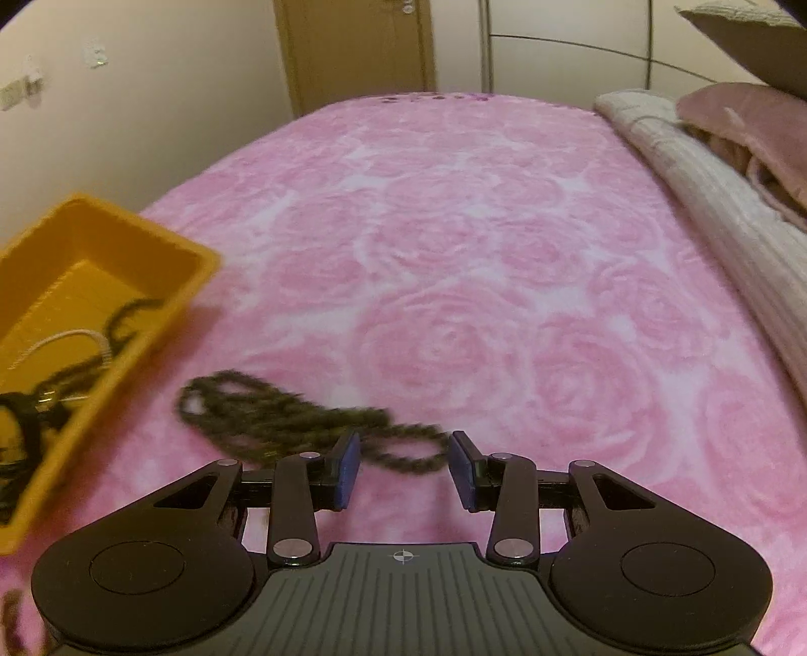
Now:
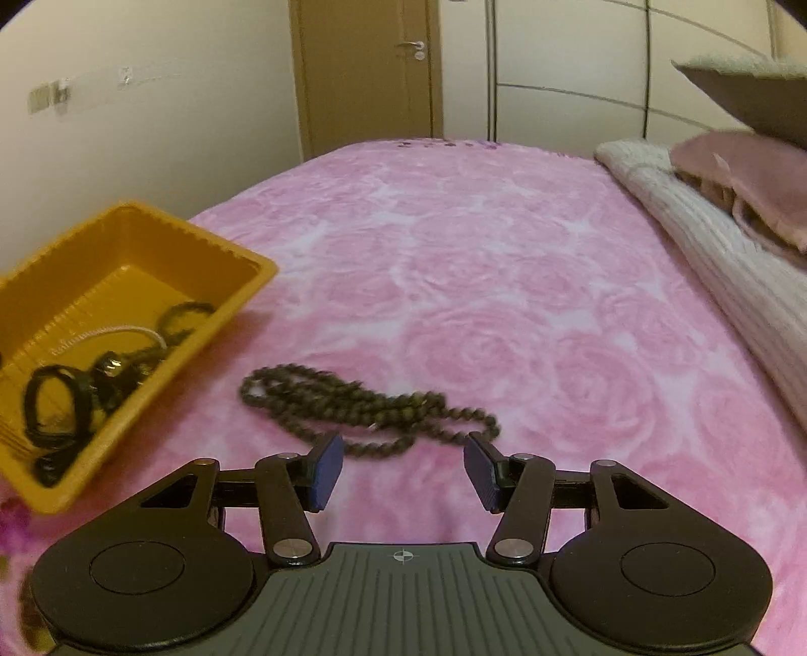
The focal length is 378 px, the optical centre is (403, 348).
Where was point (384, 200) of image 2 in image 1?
[359, 161]
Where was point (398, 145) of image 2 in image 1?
[382, 101]
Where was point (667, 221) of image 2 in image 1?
[673, 179]
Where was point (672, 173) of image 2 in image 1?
[679, 126]
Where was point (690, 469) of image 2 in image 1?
[687, 499]
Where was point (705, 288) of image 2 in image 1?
[716, 258]
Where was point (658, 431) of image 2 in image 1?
[653, 449]
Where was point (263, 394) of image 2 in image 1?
[197, 408]
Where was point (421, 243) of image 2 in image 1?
[392, 210]
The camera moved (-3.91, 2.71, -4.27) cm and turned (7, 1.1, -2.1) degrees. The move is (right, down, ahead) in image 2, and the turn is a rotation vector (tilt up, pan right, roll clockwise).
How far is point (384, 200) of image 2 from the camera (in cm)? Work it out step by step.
In image 1: (359, 161)
Lens distortion: too large to triangulate
Estimated depth ≈ 61.4 cm
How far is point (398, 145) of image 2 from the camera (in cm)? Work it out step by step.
In image 1: (382, 101)
Lens distortion: too large to triangulate
Estimated depth ≈ 104.0 cm
